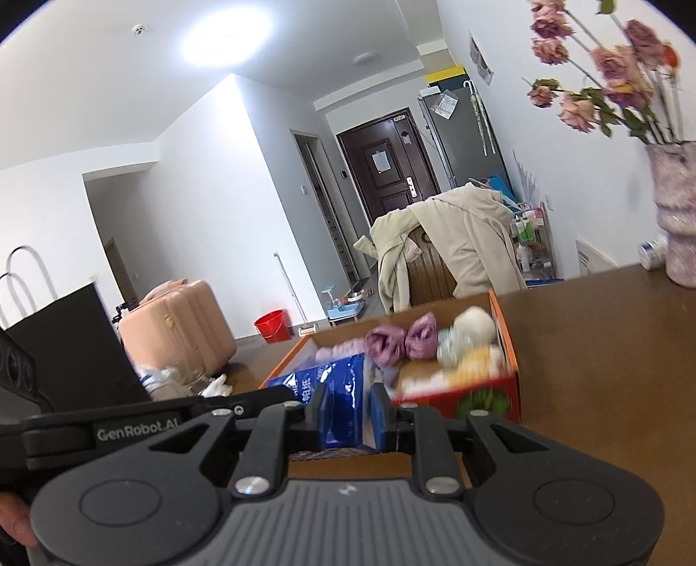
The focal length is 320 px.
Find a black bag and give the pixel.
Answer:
(65, 348)

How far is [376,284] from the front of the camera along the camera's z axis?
3.841 m

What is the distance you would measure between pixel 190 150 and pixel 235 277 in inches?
56.07

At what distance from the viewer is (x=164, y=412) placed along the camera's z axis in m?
0.180

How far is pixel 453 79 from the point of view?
7.265 ft

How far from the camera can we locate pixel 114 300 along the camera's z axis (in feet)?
7.469

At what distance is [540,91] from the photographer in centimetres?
43.9

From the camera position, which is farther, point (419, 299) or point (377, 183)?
point (377, 183)

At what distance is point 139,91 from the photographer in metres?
1.757

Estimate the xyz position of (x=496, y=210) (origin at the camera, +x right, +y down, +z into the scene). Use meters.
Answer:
(0.470, -0.331, 0.923)

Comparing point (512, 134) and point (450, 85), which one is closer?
point (512, 134)

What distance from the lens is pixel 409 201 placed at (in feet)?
14.300

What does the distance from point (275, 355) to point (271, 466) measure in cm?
68.0

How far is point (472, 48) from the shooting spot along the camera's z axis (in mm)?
1460

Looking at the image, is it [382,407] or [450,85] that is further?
[450,85]

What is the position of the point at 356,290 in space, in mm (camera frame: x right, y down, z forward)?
(80, -275, 3779)

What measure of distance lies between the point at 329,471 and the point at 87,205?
315.1cm

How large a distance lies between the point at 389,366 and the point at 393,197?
170.98 inches

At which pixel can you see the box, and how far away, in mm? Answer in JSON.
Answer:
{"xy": [506, 344], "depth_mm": 299}
